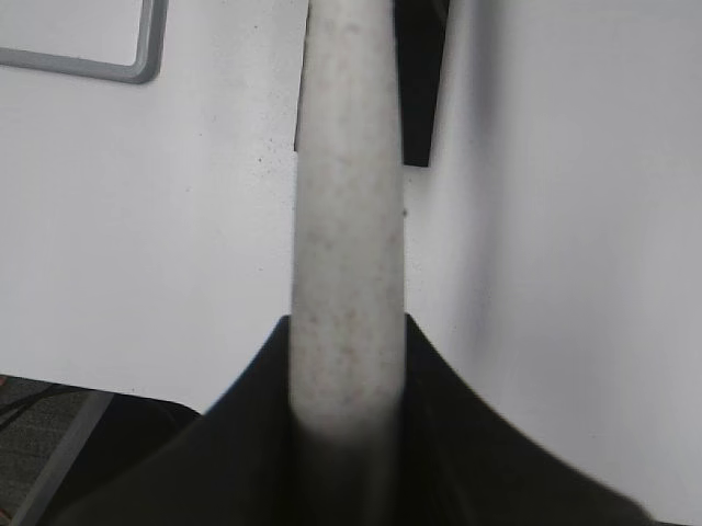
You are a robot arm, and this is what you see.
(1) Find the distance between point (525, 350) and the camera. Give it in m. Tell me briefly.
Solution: The camera is separated from point (525, 350) by 0.310 m.
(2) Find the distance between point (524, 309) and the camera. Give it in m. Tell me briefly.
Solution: The camera is separated from point (524, 309) by 0.308 m.
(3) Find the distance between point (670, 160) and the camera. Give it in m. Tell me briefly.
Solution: The camera is separated from point (670, 160) by 0.293 m.
